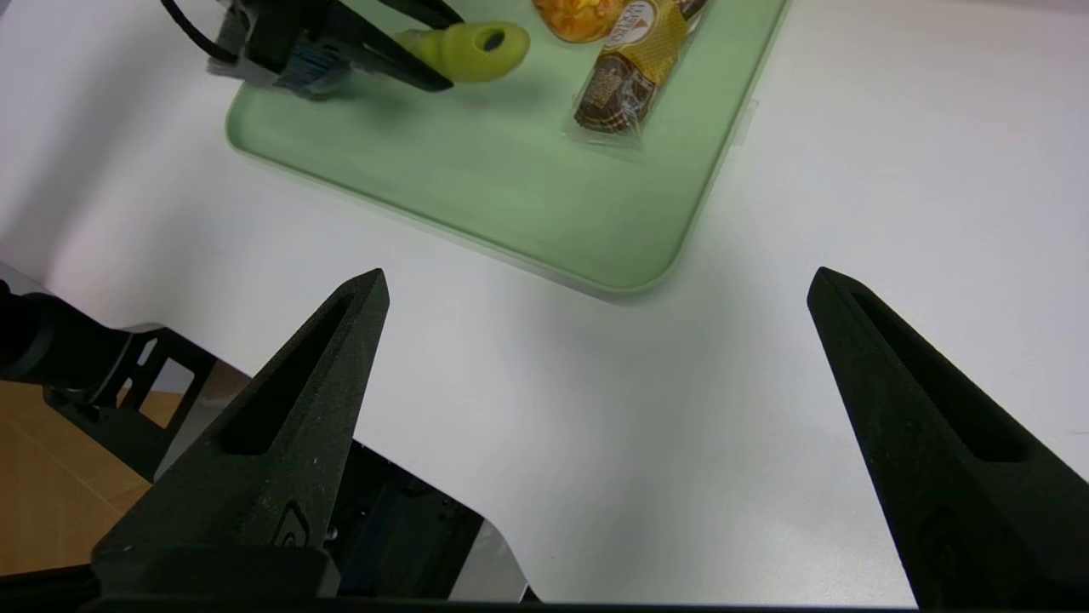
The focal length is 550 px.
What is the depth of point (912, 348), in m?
0.089
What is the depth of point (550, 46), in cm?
37.1
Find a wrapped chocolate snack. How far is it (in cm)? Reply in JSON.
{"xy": [630, 68], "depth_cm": 31.6}
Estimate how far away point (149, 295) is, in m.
0.433
